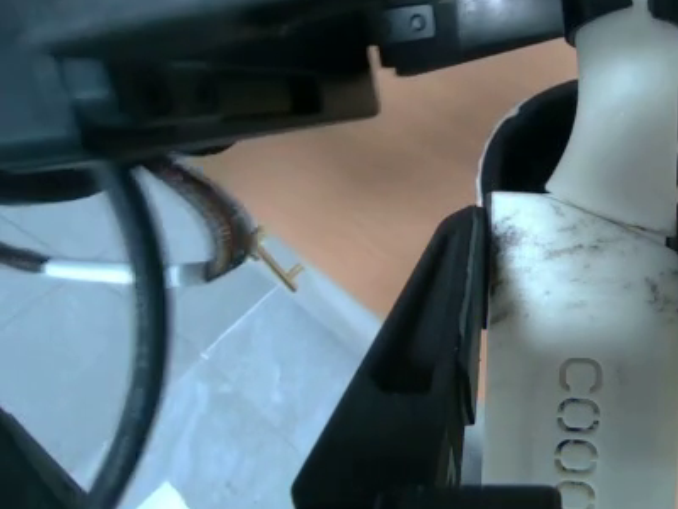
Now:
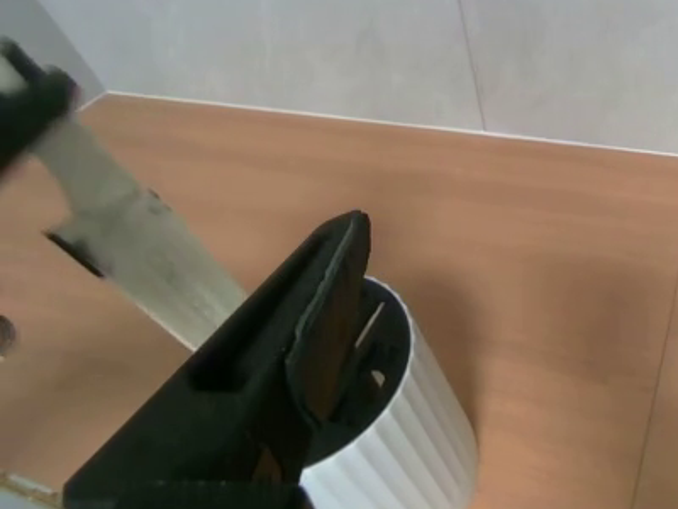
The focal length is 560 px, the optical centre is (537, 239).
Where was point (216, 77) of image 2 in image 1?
out of view
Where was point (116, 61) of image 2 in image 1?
out of view
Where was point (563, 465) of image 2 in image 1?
out of view
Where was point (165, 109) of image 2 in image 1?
out of view
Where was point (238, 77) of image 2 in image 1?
out of view
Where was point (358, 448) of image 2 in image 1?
out of view
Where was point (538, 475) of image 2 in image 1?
out of view
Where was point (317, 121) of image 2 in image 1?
out of view
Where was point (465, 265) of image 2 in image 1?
out of view
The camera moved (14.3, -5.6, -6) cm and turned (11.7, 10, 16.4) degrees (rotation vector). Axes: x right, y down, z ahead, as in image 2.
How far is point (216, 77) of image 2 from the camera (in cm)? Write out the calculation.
In image 1: out of view, so can't triangulate
Estimated depth ≈ 94.1 cm
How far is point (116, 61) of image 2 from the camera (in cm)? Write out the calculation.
In image 1: out of view, so can't triangulate
Estimated depth ≈ 99.0 cm
